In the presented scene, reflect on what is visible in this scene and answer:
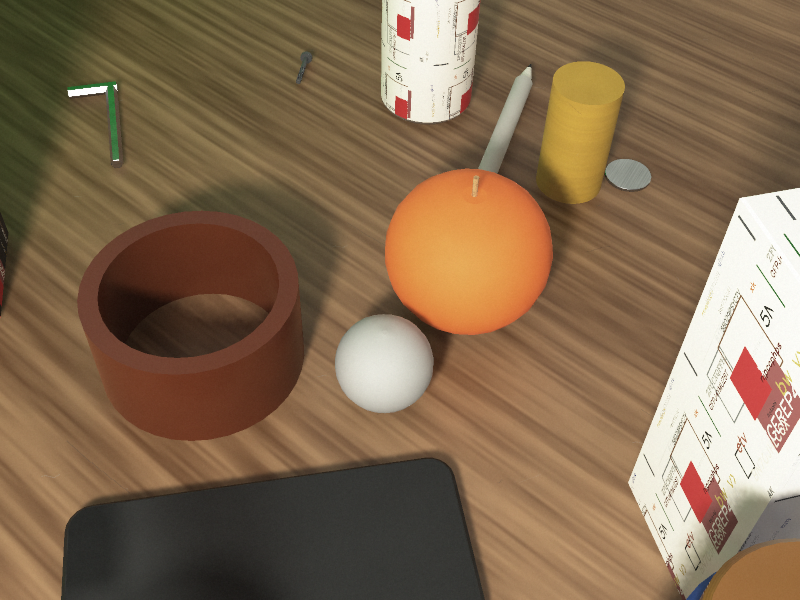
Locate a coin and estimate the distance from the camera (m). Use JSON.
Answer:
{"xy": [627, 175], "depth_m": 0.534}

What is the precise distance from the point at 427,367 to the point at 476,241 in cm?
5.7

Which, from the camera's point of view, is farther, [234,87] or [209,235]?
[234,87]

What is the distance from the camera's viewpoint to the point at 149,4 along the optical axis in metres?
0.64

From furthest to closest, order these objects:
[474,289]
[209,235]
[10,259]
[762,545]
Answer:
[10,259], [209,235], [474,289], [762,545]

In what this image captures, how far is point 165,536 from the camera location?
38.0 cm

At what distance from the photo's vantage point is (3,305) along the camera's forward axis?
0.47 m

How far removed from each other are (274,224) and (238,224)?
0.07m

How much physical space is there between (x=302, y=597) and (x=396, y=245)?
15.3 cm

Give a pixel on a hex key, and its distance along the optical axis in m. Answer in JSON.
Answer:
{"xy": [111, 114], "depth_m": 0.552}

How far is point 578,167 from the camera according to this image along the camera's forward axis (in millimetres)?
502

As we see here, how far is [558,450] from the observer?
1.378ft

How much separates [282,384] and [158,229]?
0.09 m

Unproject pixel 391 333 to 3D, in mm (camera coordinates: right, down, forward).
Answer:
(-4, 14, 405)

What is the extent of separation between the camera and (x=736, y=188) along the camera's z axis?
0.53 metres

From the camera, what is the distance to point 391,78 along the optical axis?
0.54 meters

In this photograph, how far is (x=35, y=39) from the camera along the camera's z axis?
1.994 feet

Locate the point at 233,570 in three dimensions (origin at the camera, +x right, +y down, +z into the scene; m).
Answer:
(-0.064, 0.103, 0.372)

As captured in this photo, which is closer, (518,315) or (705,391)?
(705,391)
